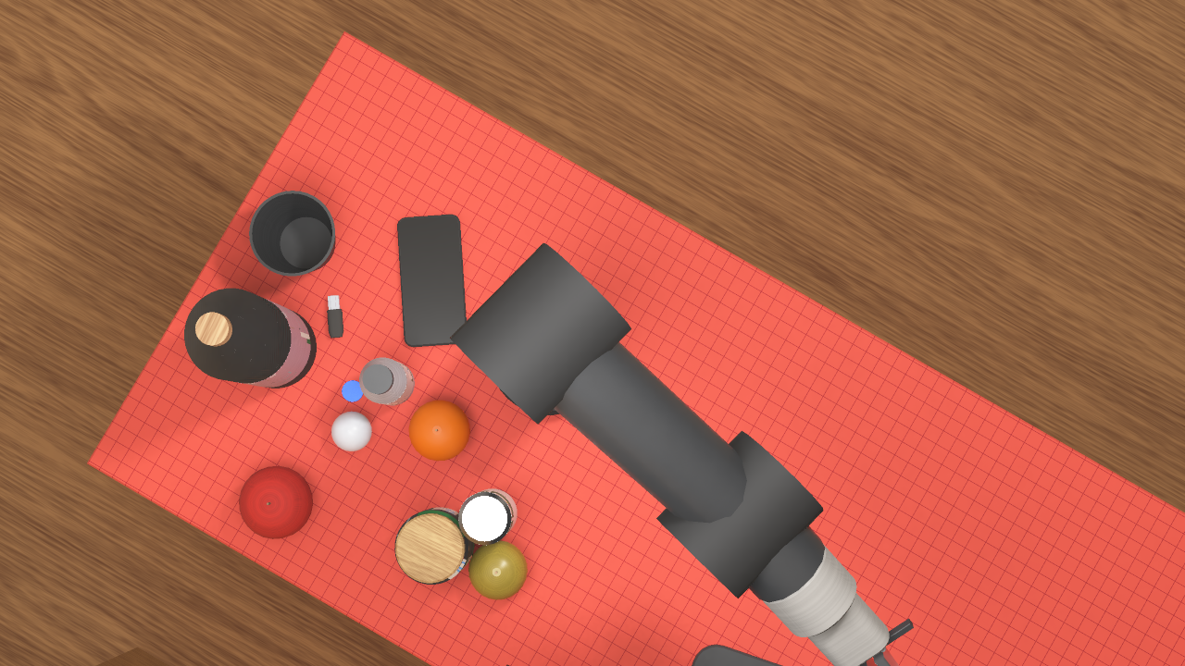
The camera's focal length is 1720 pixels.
(1) How far is the phone located at 430,278 located from the plug located at 334,317? Tell me briefly.
Solution: roughly 0.11 meters
(2) Which has the larger distance to the camera, the spot at pixel 67,64 or the plug located at 334,317? Tell me briefly.
Solution: The spot at pixel 67,64 is the farther one.
(3) Is the bottle located at 249,339 further away from the camera than the phone located at 430,278? Return a boolean.
Solution: false
(4) Give me the depth of the spot at pixel 355,633. Tell me briefly.
Solution: The camera is 2.77 meters from the spot at pixel 355,633.
